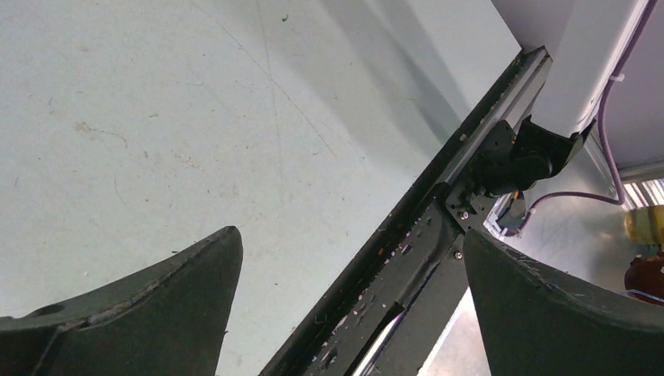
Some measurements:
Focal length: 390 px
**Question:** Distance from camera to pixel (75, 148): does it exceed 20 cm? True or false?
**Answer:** true

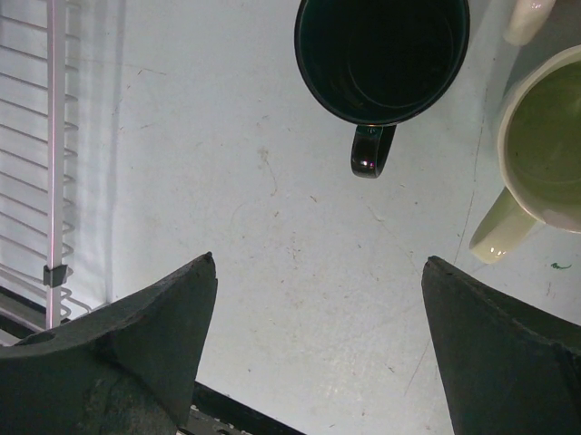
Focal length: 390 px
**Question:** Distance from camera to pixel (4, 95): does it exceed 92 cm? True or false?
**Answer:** false

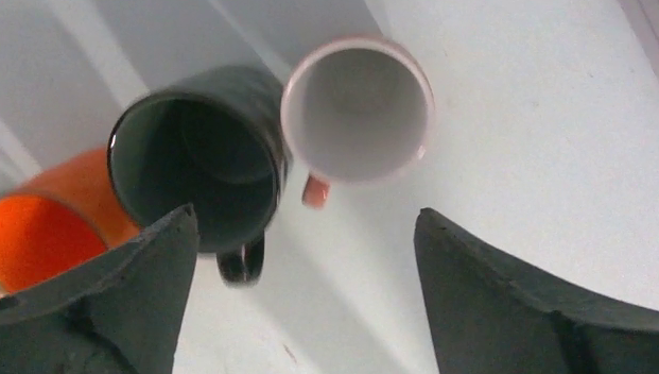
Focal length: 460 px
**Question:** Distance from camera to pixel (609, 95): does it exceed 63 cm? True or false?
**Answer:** false

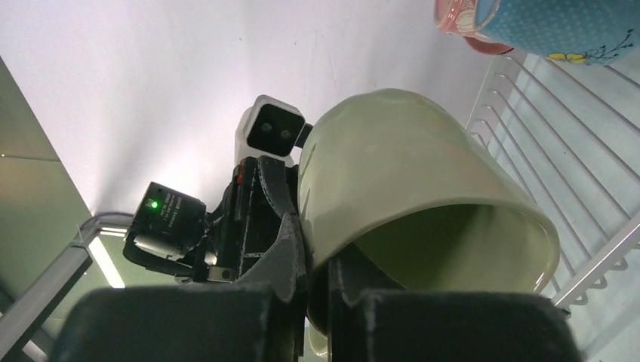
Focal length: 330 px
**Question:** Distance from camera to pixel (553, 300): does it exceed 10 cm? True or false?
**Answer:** true

